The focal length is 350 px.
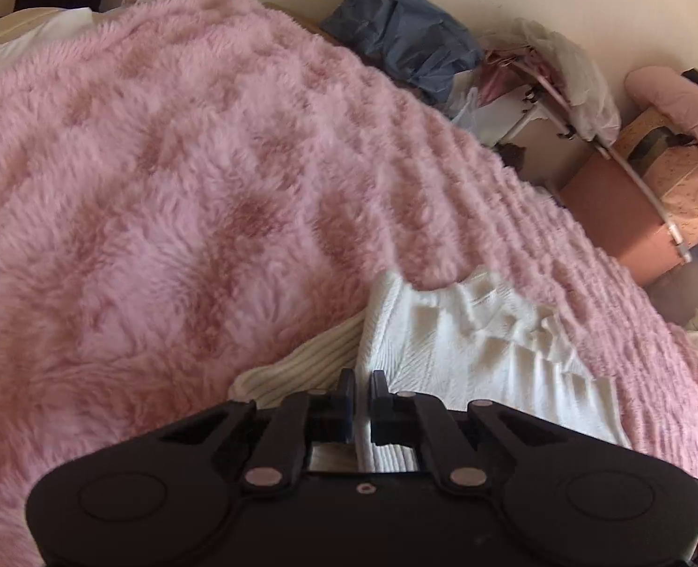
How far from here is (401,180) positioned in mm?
329

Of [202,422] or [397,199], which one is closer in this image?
[202,422]

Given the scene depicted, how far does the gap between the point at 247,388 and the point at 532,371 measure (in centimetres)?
21.5

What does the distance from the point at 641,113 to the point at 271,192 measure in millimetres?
1827

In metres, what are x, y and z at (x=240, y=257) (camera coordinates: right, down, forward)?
(-0.056, -0.014, 0.176)

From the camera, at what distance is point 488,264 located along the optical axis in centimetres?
31.1

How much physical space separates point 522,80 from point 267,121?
1.36 m

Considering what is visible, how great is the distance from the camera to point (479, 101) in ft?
4.01

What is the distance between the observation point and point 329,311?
19.0 cm

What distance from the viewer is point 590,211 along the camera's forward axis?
1.23 m

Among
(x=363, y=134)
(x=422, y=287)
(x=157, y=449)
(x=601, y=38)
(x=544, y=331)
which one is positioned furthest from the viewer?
(x=601, y=38)

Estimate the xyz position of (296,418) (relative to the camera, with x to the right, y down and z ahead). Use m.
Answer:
(-0.013, 0.033, 0.082)

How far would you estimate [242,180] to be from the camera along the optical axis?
204mm

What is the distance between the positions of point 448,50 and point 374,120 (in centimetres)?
86.3

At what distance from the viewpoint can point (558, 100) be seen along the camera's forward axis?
925 millimetres

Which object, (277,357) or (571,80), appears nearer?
(277,357)

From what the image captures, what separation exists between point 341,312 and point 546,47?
1.21m

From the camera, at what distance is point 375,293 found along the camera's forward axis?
200 mm

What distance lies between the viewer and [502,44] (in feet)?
3.21

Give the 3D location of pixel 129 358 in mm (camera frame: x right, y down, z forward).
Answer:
(-89, 29, 119)

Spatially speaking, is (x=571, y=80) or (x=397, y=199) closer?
(x=397, y=199)

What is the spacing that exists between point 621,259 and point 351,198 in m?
1.33

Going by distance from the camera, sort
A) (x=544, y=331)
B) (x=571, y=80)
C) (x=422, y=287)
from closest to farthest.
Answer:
(x=422, y=287) < (x=544, y=331) < (x=571, y=80)
